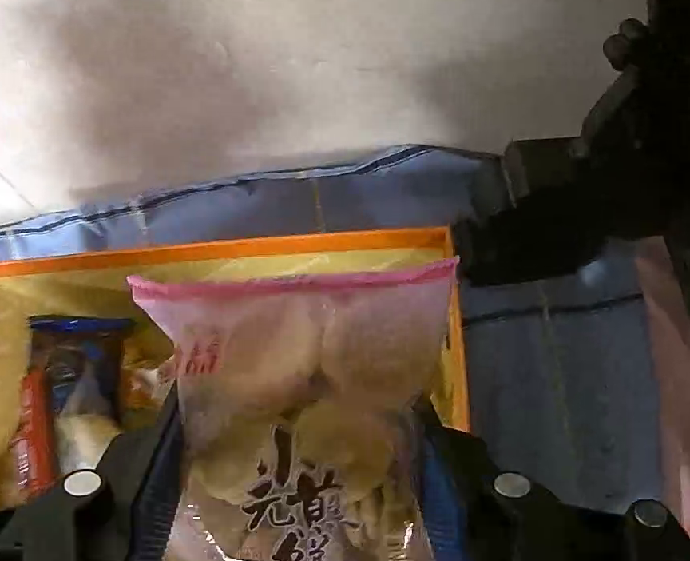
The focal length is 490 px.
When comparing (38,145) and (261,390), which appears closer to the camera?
(261,390)

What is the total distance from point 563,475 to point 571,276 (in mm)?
153

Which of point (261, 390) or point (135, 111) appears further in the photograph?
point (135, 111)

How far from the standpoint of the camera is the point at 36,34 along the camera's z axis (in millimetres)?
236

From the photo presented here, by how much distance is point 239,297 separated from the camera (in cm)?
11.8

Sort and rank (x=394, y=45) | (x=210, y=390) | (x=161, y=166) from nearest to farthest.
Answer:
(x=210, y=390), (x=394, y=45), (x=161, y=166)

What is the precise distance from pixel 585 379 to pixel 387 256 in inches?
7.56

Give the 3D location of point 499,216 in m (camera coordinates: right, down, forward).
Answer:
(0.097, -0.039, 0.294)

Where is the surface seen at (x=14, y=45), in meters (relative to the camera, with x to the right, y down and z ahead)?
(-0.211, -0.152, 0.238)

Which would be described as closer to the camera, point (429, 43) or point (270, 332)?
point (270, 332)

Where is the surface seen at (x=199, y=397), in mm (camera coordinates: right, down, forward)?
(-35, 29, 113)

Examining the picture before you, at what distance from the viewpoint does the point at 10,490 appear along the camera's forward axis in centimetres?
28.8

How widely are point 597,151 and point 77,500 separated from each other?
28.6 cm

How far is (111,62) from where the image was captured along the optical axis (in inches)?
10.66

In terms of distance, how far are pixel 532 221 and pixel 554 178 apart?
0.113 ft

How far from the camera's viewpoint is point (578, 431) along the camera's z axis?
32.1 cm

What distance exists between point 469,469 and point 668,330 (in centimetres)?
33.4

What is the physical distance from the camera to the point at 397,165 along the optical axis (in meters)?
0.380

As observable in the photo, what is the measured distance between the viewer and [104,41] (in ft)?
0.834

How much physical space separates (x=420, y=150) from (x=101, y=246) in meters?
0.299

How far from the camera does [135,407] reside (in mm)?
314

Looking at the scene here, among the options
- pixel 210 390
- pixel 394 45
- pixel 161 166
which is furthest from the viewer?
pixel 161 166

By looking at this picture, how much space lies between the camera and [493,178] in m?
0.294
